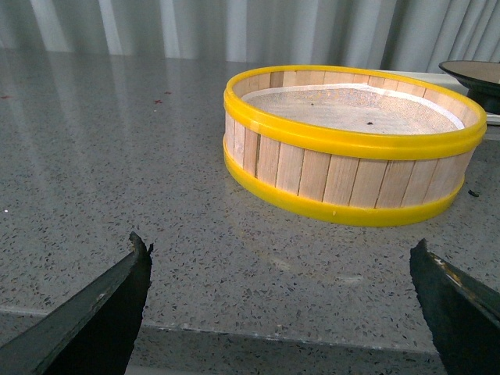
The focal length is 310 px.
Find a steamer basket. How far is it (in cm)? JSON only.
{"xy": [336, 173], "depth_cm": 20.3}
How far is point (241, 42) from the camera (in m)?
0.717
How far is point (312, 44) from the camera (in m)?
0.701
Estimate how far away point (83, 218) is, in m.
0.216
